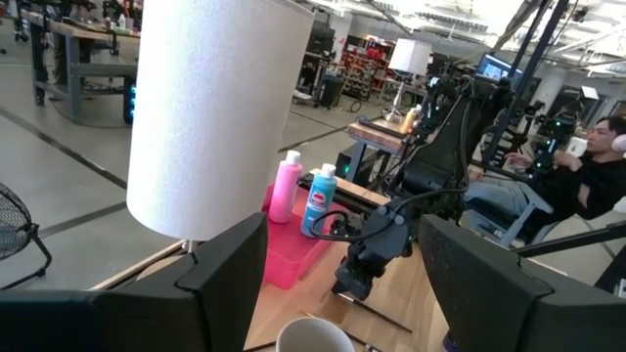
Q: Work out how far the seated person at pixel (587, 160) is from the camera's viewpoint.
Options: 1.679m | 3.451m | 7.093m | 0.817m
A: 1.679m
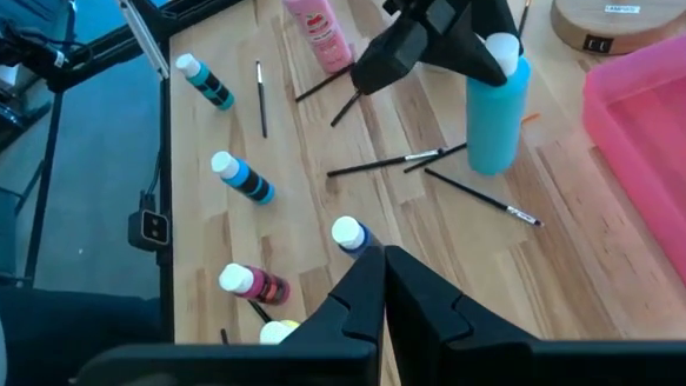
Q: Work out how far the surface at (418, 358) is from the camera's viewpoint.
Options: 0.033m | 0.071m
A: 0.071m
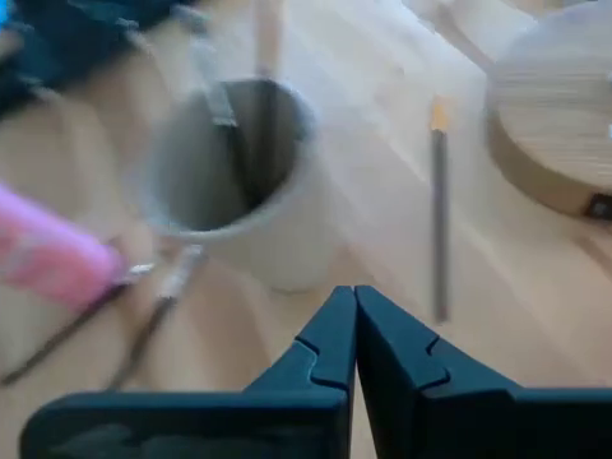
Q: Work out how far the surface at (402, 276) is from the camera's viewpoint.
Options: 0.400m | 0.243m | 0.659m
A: 0.243m
